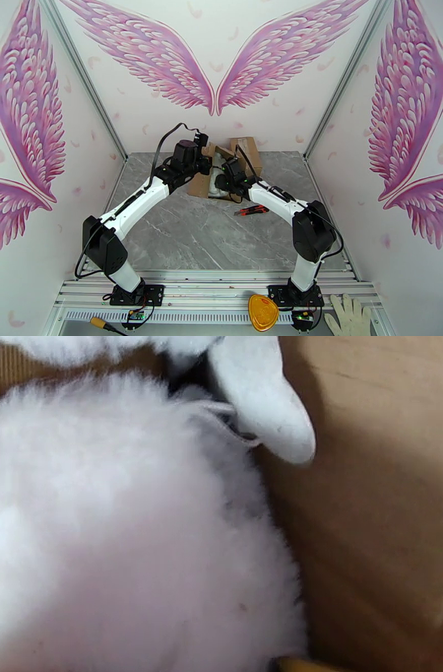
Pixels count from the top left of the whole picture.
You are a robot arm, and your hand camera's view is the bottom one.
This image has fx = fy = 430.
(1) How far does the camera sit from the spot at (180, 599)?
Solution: 8.8 centimetres
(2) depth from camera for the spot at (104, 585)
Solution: 8.2 centimetres
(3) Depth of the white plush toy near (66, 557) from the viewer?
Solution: 8.1 centimetres
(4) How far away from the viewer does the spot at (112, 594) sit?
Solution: 8.2 centimetres
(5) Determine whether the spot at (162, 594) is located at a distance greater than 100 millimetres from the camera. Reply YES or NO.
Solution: NO
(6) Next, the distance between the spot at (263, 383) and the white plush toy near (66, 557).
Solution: 5.2 centimetres
